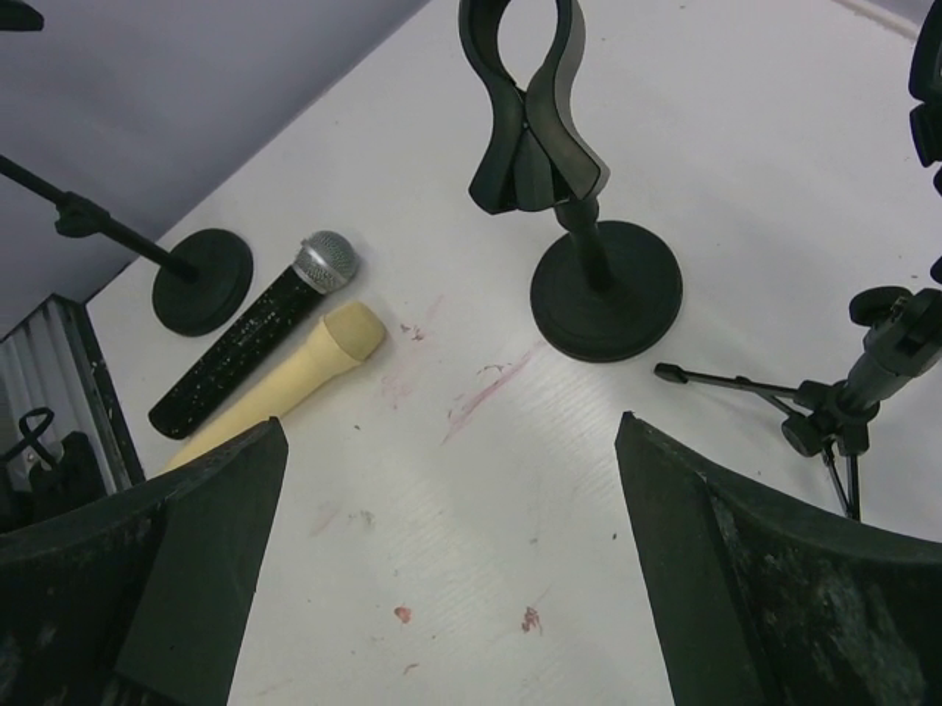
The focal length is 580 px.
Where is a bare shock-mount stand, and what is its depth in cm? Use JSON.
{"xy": [607, 290], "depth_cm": 41.5}
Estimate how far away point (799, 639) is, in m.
0.07
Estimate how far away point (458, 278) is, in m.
0.48
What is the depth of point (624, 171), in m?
0.46
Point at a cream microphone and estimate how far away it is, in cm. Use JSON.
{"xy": [348, 334], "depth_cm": 45.1}
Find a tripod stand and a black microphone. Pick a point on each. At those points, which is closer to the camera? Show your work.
Tripod stand: at (904, 319), depth ≈ 18.5 cm
Black microphone: at (321, 271), depth ≈ 48.3 cm
Comparison: 18.5 < 48.3
Closer to the camera: tripod stand
